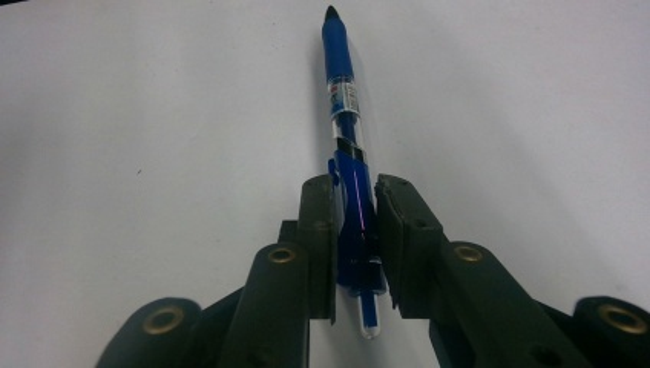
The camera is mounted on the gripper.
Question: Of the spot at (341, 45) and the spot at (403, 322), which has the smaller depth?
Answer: the spot at (403, 322)

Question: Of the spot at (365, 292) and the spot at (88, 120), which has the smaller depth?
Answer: the spot at (365, 292)

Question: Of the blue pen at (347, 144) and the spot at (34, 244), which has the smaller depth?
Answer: the blue pen at (347, 144)

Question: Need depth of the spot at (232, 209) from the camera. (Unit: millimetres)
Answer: around 133 millimetres

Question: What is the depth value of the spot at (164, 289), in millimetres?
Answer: around 120 millimetres

